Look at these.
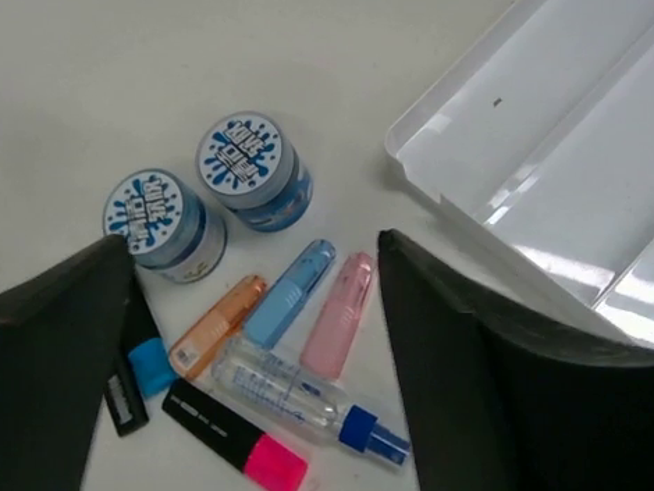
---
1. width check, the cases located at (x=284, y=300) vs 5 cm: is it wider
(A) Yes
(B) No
B
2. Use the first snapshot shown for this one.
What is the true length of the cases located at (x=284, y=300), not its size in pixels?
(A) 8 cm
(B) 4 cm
A
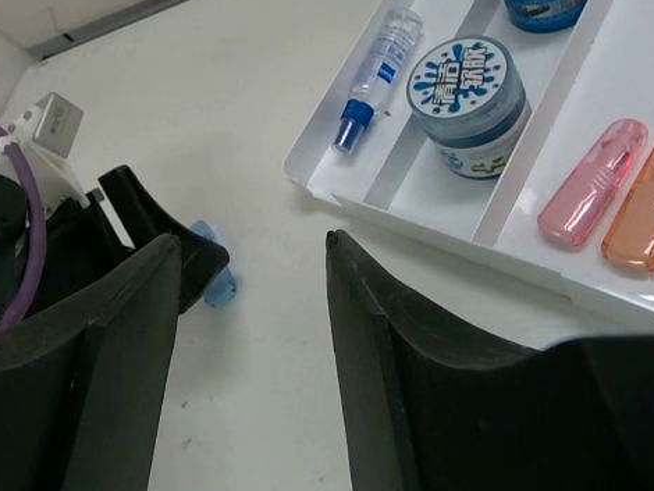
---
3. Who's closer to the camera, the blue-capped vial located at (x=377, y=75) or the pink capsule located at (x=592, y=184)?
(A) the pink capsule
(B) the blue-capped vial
A
